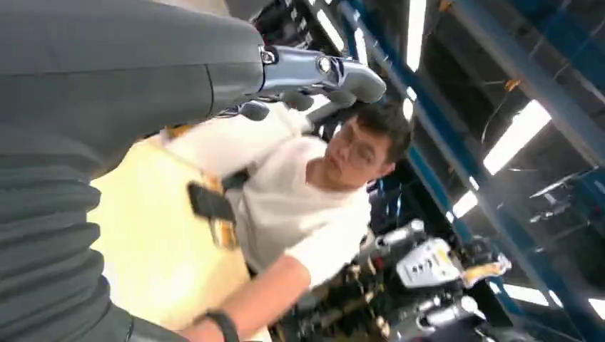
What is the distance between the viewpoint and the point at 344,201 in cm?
81.1

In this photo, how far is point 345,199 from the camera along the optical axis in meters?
0.81

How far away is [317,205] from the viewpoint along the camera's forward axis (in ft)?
2.69
